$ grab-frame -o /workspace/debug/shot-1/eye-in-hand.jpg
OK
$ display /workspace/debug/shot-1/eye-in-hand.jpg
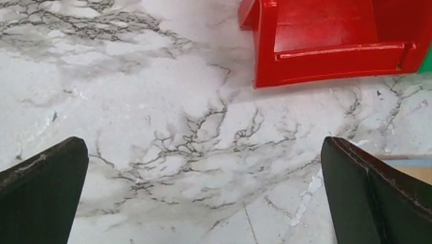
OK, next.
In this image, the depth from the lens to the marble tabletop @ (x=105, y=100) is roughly 289 mm.
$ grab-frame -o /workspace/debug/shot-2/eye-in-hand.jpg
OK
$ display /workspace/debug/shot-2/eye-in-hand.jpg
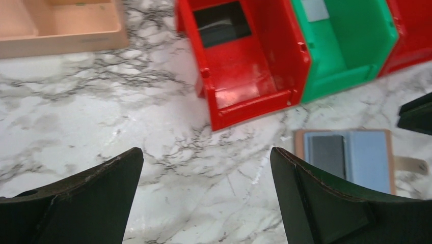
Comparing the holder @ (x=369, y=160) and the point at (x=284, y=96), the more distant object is the holder @ (x=369, y=160).
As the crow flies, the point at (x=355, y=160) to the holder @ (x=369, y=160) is 24 mm.
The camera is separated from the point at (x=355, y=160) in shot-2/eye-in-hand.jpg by 314 mm.
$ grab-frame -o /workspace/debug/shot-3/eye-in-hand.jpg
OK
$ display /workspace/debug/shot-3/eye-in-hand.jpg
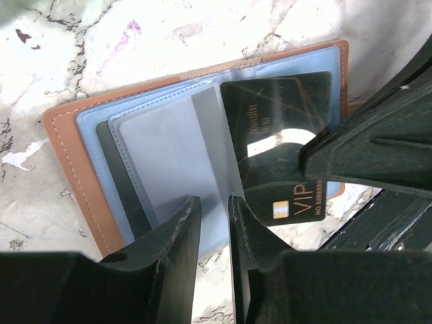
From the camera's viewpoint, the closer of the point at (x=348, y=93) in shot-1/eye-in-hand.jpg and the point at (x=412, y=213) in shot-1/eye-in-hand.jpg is the point at (x=412, y=213) in shot-1/eye-in-hand.jpg.
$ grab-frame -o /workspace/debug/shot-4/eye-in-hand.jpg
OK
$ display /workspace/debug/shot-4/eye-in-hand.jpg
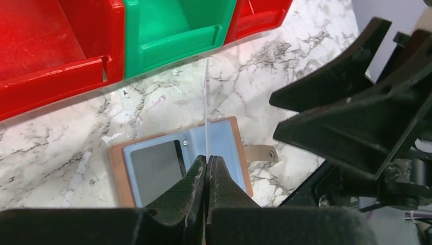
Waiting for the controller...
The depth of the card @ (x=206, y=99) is 315 mm.
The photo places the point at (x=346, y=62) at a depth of 239 mm.
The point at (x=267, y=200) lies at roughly 363 mm from the camera.
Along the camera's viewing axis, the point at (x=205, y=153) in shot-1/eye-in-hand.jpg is 294 mm out.
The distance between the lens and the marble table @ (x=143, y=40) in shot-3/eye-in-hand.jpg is 124 mm.
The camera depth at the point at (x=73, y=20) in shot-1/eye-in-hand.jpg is 290 mm.
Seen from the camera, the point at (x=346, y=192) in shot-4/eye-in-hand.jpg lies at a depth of 460 mm.
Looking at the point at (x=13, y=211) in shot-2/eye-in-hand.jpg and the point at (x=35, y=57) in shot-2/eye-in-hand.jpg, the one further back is the point at (x=35, y=57) in shot-2/eye-in-hand.jpg.
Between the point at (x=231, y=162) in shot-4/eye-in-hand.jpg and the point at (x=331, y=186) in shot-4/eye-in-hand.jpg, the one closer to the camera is the point at (x=231, y=162) in shot-4/eye-in-hand.jpg.
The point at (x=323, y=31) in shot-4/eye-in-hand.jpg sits 512 mm from the camera.
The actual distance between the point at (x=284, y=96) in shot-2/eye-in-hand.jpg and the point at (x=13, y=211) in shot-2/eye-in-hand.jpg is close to 256 mm.
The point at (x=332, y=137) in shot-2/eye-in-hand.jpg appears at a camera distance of 311 mm.
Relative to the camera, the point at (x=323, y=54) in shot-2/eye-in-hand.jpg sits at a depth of 326 mm.
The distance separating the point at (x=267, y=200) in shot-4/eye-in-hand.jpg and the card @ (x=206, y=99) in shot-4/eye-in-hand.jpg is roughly 163 mm.
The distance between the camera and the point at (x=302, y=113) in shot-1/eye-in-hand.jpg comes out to 303 mm.
